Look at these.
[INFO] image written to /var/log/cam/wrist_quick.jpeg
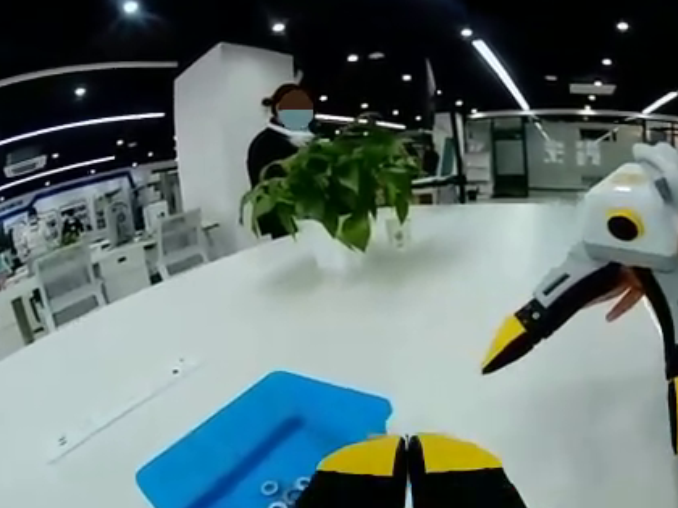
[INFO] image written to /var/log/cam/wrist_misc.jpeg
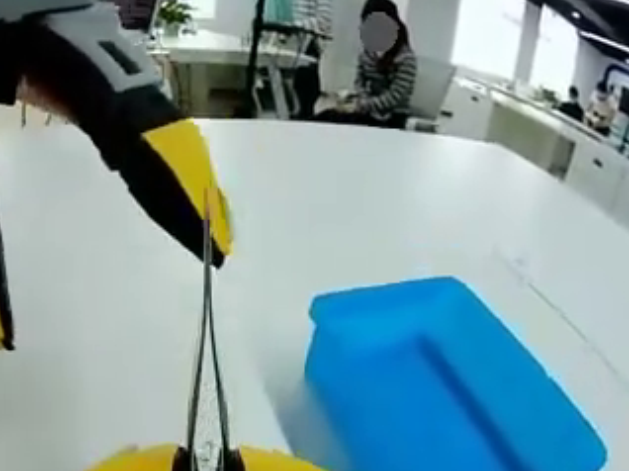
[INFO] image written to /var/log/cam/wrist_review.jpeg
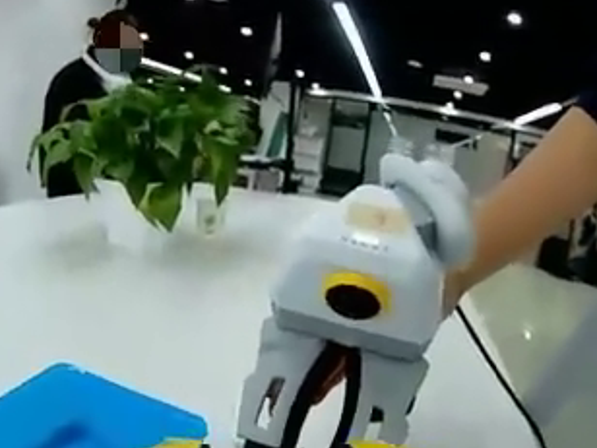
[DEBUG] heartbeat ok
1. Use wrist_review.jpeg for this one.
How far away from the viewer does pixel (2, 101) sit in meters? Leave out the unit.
2.32
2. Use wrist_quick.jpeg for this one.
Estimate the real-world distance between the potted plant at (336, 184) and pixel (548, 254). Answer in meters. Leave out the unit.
0.50
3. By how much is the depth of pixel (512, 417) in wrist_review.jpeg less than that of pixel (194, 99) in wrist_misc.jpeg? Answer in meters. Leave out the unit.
2.46
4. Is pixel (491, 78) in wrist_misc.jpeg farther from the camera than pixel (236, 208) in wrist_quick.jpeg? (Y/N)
Y
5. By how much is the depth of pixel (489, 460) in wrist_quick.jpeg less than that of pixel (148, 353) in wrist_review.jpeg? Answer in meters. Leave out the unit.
0.30
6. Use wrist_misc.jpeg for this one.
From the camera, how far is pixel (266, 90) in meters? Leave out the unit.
2.28
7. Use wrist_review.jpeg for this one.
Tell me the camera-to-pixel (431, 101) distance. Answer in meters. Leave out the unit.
5.54
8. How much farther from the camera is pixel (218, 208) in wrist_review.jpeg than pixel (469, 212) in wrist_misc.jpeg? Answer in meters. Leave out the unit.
0.25
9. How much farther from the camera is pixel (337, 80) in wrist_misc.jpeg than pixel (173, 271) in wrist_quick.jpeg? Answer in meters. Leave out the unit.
1.99
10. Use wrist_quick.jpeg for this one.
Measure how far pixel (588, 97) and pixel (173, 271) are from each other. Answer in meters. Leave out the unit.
6.27
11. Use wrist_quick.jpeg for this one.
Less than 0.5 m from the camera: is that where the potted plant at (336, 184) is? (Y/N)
N
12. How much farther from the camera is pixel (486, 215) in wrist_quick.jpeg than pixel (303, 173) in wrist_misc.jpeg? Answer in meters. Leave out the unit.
0.78
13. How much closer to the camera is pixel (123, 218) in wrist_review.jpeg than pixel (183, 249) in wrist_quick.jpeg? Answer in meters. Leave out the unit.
1.95
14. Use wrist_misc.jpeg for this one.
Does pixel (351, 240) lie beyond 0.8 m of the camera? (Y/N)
N
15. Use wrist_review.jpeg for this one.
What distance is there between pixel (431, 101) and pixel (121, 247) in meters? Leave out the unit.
5.63
